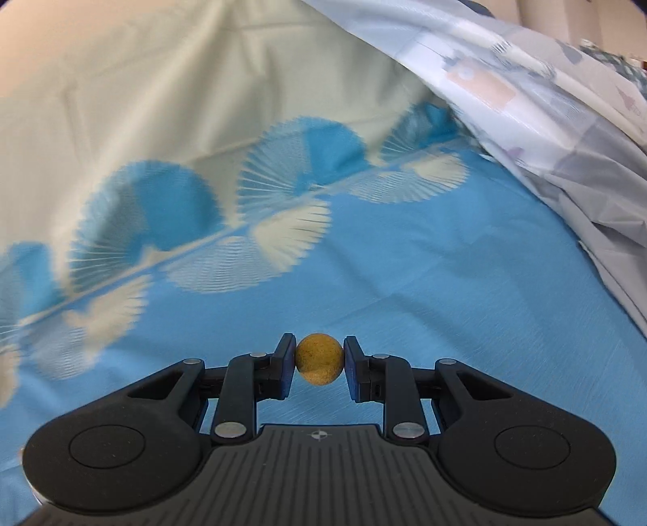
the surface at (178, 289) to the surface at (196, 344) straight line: 12 cm
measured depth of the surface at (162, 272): 41 cm
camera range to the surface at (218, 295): 35 cm
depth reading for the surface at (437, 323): 26 cm
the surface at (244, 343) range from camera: 29 cm
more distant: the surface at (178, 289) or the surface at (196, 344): the surface at (178, 289)
